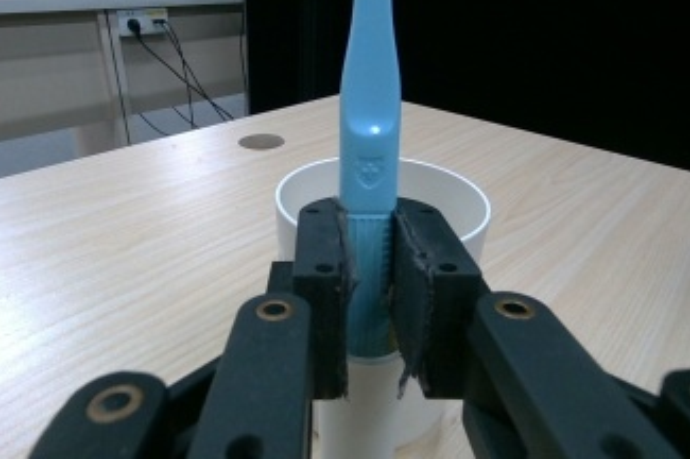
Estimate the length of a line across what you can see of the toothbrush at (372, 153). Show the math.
Real span ~ 1.2 cm
Opposite edges: (340, 153), (398, 153)
Span in the image = 398 - 340 = 58 px
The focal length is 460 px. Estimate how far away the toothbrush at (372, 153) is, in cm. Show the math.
Depth = focal length * real span / span in the image = 460 * 1.2 / 58 = 9.5 cm
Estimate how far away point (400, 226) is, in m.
0.095
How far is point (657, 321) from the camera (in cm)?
25.2
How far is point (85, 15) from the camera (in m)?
1.272
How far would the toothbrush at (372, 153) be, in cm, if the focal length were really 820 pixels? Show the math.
Depth = focal length * real span / span in the image = 820 * 1.2 / 58 = 17.0 cm
